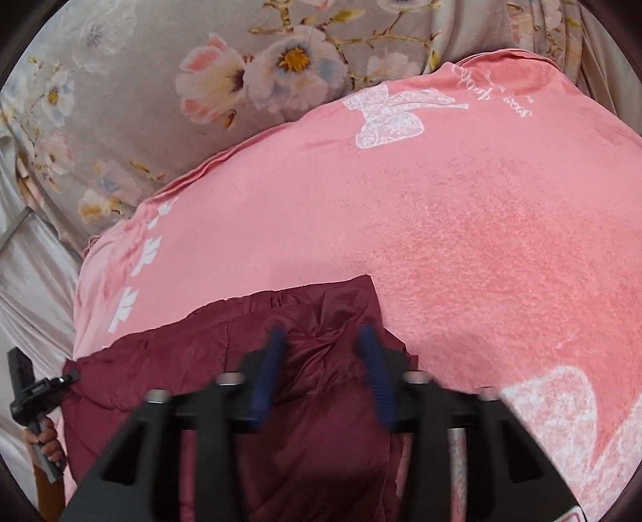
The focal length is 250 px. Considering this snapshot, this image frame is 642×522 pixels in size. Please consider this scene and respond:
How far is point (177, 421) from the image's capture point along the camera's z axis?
6.3cm

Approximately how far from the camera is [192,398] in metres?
0.069

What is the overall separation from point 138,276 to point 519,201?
0.652 meters

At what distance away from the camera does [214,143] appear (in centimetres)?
50.4

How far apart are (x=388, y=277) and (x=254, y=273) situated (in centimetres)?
14.3

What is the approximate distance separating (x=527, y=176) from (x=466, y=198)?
82 mm

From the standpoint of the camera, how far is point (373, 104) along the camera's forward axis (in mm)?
398

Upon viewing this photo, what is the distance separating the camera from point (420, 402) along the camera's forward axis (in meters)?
0.068

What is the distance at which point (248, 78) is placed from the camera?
0.379 metres

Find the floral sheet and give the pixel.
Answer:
(120, 88)

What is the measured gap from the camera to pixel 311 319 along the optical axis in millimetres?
169

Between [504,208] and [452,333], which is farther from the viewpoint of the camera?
[504,208]

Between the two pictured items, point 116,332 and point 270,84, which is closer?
point 116,332

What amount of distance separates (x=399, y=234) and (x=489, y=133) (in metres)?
0.212

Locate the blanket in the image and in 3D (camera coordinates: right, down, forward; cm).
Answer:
(441, 221), at (10.0, -4.0, 19.0)

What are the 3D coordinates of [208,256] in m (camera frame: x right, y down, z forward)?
(-0.165, -0.018, 0.334)

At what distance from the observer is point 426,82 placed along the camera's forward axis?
39.0 centimetres

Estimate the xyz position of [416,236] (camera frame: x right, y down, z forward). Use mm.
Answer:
(77, -27, 193)

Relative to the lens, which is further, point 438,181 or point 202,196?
point 202,196
